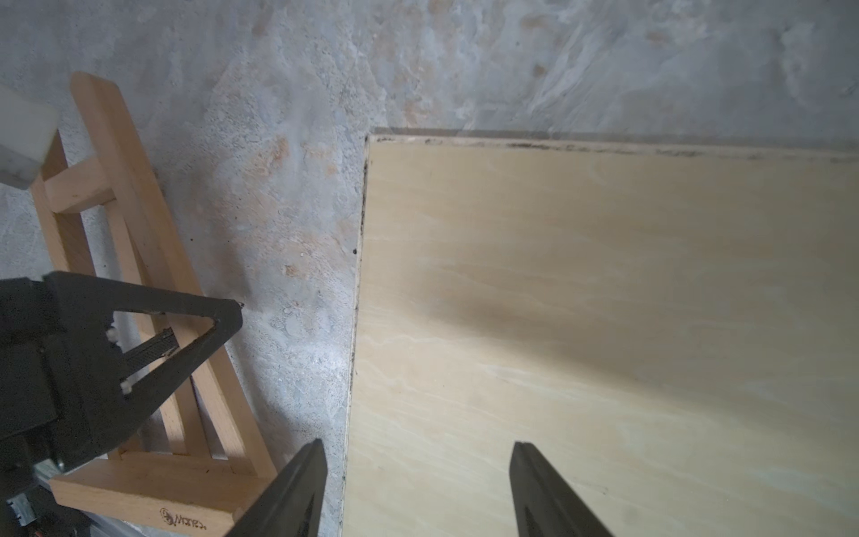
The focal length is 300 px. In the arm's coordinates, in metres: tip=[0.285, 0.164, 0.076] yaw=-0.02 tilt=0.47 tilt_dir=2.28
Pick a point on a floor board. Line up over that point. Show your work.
Floor board: pixel (605, 303)
Going straight down, the gripper lands at: (458, 374)
Gap right in the picture ≈ 0.062 m
Gap up in the picture ≈ 0.039 m
Picture right, in the arm's axes = (cos(yaw), sin(yaw)) = (cos(-0.02), sin(-0.02)) = (1.000, -0.020)
Picture up, in the arm's axes = (-sin(yaw), cos(yaw)) = (0.020, 1.000)
Move = gap right × picture right + gap up × picture up = 0.062 × (1.000, -0.020) + 0.039 × (0.020, 1.000) = (0.063, 0.038) m
New position = tip + move = (0.285, 0.164) + (0.063, 0.038) = (0.348, 0.202) m
Distance to move = √(0.063² + 0.038²) = 0.074 m
Already lined up (within 0.02 m)? 0.074 ≥ 0.02, so no
